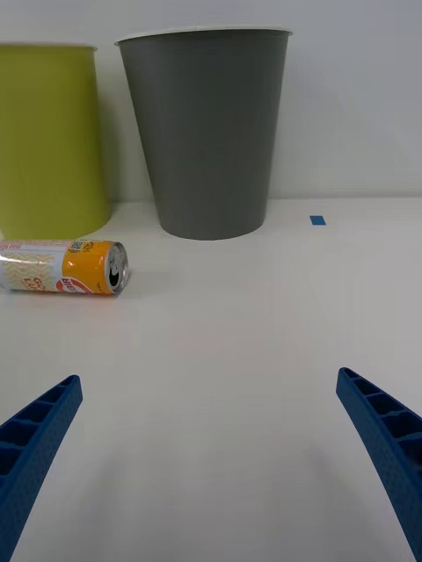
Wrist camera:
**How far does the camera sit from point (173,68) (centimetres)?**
About 34.2 centimeters

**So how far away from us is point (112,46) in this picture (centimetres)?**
About 49.7 centimeters

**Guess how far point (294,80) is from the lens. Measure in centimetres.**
About 50.5 centimeters

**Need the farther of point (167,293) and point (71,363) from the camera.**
Point (167,293)

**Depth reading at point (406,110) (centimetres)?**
About 51.8 centimeters

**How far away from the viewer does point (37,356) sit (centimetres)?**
About 27.8 centimeters

